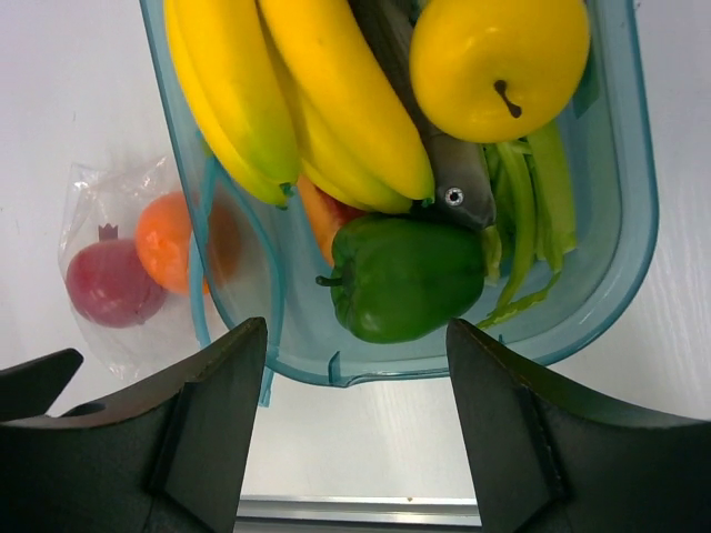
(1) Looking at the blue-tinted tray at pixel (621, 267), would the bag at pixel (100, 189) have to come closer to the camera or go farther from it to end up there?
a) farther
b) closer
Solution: b) closer
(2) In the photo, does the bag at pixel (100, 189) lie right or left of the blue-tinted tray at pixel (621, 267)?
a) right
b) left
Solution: b) left
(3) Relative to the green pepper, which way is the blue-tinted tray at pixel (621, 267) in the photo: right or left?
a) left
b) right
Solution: b) right
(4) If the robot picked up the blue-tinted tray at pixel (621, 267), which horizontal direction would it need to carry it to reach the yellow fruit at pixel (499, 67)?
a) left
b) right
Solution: a) left
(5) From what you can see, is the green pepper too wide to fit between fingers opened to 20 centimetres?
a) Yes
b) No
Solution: b) No
